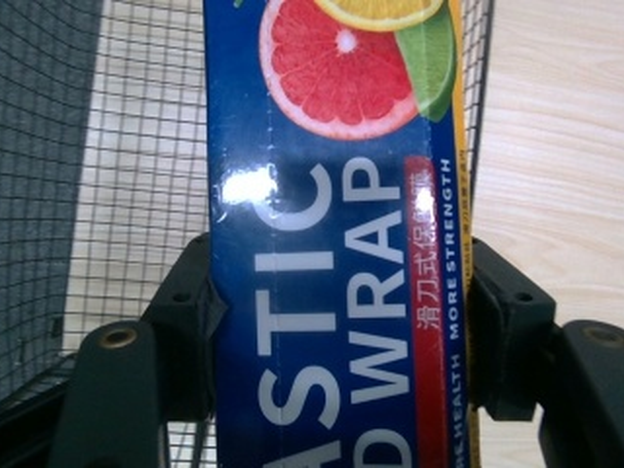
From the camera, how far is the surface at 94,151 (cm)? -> 32.1 cm
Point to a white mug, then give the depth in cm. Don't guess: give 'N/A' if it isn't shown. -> N/A
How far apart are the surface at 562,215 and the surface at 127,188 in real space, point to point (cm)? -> 36.5 cm
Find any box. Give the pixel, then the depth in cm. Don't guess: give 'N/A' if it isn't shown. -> 334,225, 7.8 cm
